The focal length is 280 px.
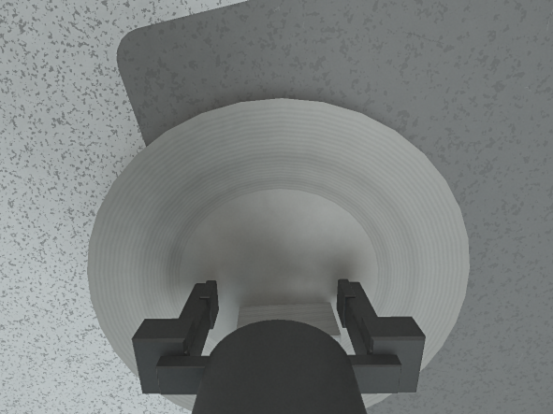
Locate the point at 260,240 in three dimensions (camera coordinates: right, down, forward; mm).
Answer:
(-9, 19, 160)

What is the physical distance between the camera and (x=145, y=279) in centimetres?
15.8

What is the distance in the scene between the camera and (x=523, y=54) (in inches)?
5.39

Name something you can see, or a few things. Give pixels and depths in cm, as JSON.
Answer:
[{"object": "plate", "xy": [277, 224], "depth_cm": 15.7}]

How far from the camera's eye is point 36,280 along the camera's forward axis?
16.9 centimetres

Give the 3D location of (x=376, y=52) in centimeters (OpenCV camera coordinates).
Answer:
(4.8, -7.3, 13.5)

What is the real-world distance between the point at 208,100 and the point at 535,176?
181 millimetres

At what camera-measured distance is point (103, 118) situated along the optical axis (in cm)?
14.1

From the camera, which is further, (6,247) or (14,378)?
(14,378)

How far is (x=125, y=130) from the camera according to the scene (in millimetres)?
143

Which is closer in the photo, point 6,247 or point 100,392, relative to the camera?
point 6,247

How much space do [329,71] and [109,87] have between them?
107 millimetres

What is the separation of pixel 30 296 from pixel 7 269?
0.069ft

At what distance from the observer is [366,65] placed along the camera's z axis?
13.6 centimetres

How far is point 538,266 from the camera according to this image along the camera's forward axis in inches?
6.91

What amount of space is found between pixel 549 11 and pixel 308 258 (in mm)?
164

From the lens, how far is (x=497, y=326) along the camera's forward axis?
0.190 metres
